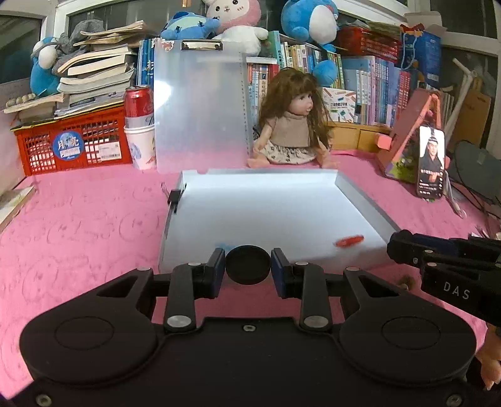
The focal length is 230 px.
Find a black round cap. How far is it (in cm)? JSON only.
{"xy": [248, 264], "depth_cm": 16.1}
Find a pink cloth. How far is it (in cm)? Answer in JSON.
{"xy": [78, 226], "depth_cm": 29.6}
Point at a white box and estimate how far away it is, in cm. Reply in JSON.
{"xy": [360, 193], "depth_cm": 37.4}
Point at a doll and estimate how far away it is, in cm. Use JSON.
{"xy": [293, 125], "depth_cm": 52.8}
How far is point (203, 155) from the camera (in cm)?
50.7
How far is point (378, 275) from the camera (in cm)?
24.8
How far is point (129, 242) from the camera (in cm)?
28.0
